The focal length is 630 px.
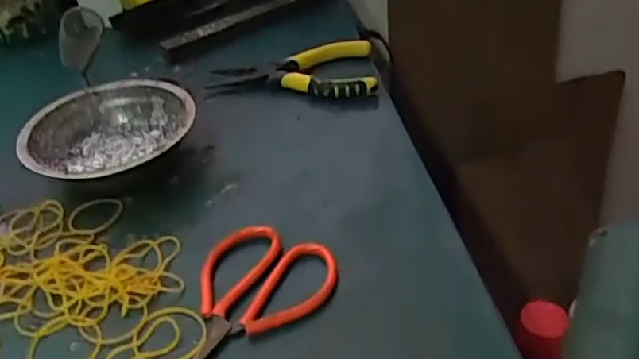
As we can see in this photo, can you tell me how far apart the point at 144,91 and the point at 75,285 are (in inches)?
7.14

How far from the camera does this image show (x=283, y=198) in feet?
1.480

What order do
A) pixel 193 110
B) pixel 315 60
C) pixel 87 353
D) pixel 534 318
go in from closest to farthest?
1. pixel 87 353
2. pixel 193 110
3. pixel 315 60
4. pixel 534 318

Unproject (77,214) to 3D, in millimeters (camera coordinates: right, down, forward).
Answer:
(-177, 26, 464)

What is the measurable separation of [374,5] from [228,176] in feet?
1.003

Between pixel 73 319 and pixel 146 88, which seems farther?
pixel 146 88

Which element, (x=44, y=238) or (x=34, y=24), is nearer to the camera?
(x=44, y=238)

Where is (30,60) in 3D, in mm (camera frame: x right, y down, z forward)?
(-304, -125, 667)

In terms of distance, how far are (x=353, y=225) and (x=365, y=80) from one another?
15.1 centimetres

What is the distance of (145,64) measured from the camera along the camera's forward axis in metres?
0.622

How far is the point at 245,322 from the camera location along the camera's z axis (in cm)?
35.9

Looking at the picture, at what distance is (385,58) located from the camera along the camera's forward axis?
779 millimetres

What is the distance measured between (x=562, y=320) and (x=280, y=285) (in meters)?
0.531

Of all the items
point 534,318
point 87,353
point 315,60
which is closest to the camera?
point 87,353

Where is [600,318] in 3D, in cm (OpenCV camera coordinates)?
(9.0, 4.4, 20.2)

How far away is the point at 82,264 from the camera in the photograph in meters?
0.407

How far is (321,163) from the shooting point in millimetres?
475

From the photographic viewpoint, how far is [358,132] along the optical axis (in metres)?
0.505

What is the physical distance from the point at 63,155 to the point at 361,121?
23.5cm

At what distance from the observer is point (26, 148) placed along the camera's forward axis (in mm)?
451

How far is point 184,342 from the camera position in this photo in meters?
0.362

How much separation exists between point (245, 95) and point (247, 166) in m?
0.092

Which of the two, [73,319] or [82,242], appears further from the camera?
[82,242]
